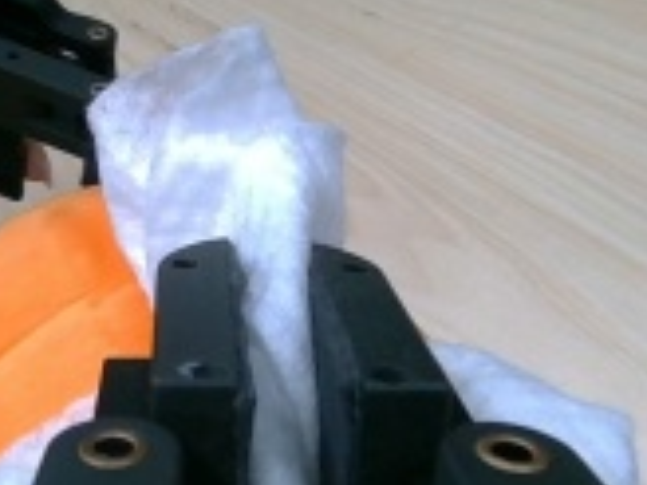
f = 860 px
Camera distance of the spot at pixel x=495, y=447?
72mm
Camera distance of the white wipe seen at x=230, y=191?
114mm
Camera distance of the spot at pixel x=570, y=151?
333mm
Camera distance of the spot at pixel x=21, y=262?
121mm
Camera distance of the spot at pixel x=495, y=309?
281mm
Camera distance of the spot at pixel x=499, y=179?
328mm
